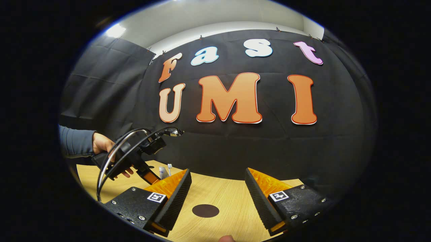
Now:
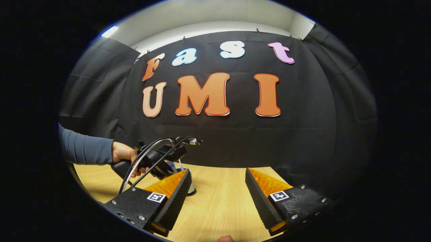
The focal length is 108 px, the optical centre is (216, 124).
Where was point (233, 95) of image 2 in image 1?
[265, 99]
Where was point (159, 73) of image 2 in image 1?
[177, 74]
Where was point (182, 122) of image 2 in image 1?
[205, 129]
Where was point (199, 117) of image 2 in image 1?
[225, 125]
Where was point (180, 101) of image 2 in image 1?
[203, 105]
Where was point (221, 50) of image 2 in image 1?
[246, 48]
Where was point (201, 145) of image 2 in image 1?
[226, 157]
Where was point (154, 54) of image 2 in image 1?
[171, 55]
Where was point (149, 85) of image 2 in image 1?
[166, 87]
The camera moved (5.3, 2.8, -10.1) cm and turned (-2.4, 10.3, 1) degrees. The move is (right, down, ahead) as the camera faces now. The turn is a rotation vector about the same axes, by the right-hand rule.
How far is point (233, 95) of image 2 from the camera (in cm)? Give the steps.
In image 1: (265, 99)
Lens distortion: too large to triangulate
Depth ≈ 61.4 cm
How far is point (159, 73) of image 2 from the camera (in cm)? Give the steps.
In image 1: (177, 74)
Lens distortion: too large to triangulate
Depth ≈ 77.1 cm
